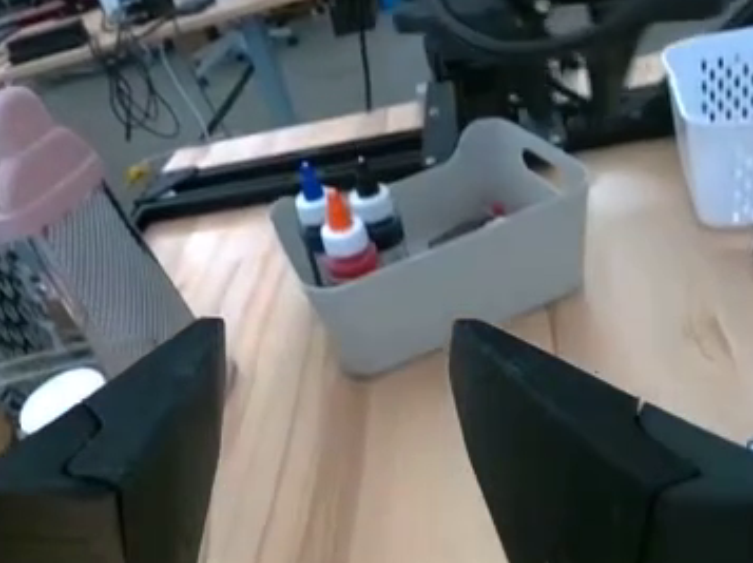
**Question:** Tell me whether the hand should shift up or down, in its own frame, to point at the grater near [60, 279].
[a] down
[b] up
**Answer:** a

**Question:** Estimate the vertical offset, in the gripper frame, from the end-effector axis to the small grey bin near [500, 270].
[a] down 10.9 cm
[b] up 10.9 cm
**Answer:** a

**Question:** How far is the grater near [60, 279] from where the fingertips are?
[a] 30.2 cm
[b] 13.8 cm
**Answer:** a

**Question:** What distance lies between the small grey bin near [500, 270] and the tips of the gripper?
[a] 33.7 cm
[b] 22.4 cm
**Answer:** a

